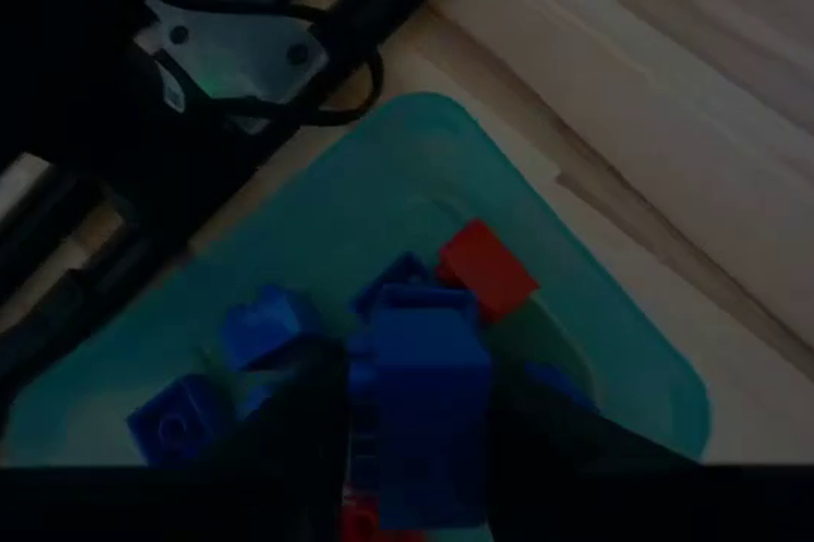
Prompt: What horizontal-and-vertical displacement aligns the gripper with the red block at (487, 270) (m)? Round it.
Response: 0.03 m to the right / 0.00 m up

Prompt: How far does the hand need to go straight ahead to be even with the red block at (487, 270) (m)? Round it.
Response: roughly 0.06 m

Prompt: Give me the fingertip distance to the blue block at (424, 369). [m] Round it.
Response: roughly 0.03 m

